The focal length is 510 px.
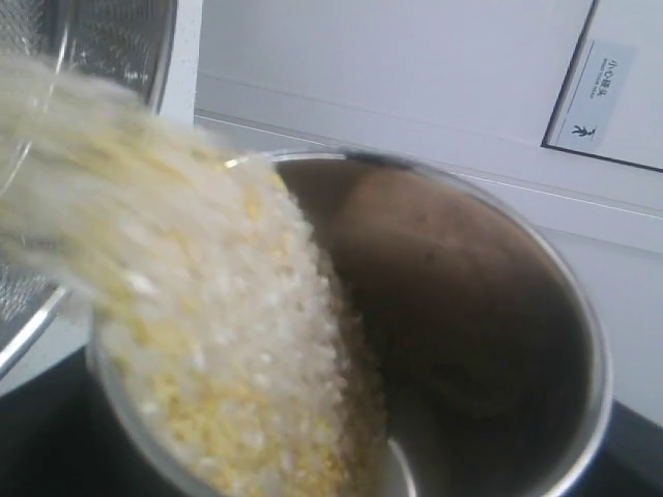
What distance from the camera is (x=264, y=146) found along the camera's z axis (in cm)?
83.4

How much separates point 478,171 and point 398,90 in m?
0.176

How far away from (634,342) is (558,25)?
536mm

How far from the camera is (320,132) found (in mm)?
809

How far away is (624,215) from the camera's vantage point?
787 mm

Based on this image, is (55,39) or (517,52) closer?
(55,39)

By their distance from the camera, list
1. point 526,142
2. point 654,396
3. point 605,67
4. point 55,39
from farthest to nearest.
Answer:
point 654,396, point 526,142, point 605,67, point 55,39

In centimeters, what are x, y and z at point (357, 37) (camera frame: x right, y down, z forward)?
(4.0, -27.8, 74.9)

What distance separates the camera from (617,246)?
0.807m

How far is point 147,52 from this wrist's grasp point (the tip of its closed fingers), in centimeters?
13.5

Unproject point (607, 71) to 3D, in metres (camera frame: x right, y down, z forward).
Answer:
(0.381, -0.215, 0.709)

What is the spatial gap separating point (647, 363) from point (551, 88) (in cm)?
51.0

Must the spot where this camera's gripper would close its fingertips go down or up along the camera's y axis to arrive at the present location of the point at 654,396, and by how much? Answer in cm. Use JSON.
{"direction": "down", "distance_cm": 26.2}

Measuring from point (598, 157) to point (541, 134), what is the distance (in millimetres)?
91

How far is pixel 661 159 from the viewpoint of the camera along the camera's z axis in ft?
2.450

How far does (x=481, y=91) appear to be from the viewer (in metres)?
0.750

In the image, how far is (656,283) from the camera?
82.2cm

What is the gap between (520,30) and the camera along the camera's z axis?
710mm

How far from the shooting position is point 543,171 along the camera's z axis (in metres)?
0.779

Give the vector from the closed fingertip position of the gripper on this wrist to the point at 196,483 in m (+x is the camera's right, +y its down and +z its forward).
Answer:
(-0.015, -0.003, -0.062)

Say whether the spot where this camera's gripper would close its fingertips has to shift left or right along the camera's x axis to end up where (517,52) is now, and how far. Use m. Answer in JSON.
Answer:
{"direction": "right", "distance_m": 0.263}

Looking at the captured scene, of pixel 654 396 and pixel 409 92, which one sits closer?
pixel 409 92

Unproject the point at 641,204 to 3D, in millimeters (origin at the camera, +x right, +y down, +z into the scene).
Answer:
(468, -36, 775)

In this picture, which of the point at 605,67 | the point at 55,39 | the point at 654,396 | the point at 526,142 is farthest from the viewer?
the point at 654,396

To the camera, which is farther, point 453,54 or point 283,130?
point 283,130

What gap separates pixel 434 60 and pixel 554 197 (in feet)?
0.919

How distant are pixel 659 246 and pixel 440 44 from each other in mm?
461
